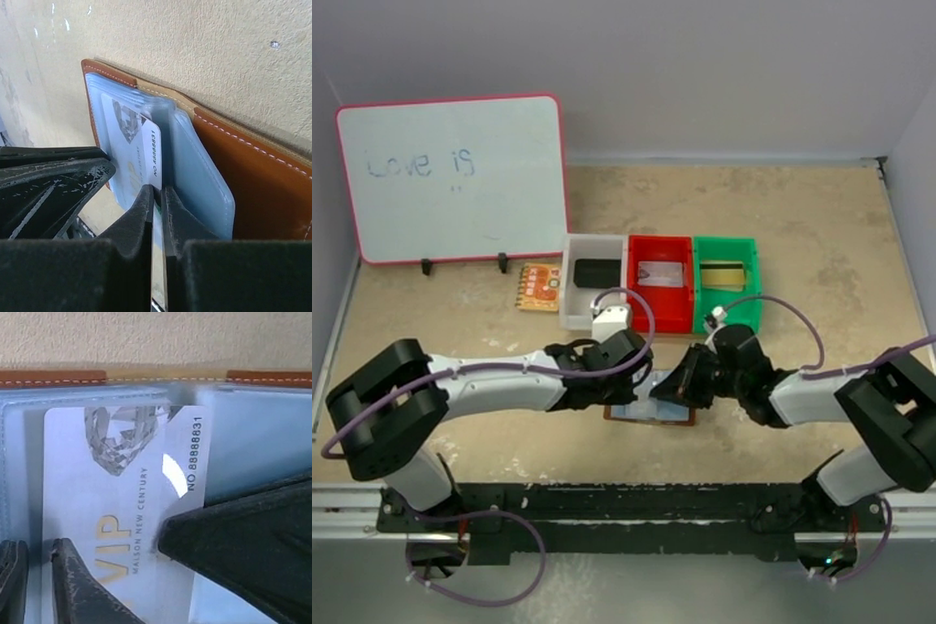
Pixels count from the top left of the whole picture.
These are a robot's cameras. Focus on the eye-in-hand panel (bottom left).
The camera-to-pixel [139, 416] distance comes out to 14.8 centimetres.
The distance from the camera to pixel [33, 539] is 14.6 centimetres.
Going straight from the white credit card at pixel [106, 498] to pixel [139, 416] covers 2.8 centimetres.
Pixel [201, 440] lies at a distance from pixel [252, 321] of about 4.7 centimetres.
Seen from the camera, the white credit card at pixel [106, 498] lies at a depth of 15.2 centimetres.
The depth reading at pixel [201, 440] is 15.9 centimetres.
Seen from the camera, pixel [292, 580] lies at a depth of 15.2 centimetres.
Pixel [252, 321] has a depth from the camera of 17.2 centimetres.
